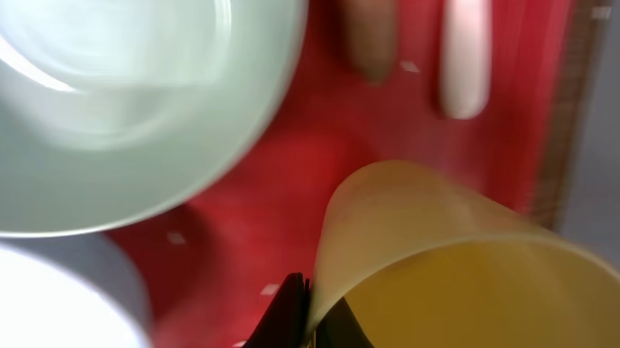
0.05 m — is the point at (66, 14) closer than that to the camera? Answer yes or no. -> No
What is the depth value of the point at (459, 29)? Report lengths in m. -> 0.142 m or so.
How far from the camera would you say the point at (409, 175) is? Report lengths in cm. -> Estimated at 15.8 cm.
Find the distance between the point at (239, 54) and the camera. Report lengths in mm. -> That's 116 mm.
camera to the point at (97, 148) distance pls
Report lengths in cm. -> Depth: 11.4 cm.
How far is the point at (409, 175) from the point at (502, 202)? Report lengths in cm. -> approx 5.9 cm
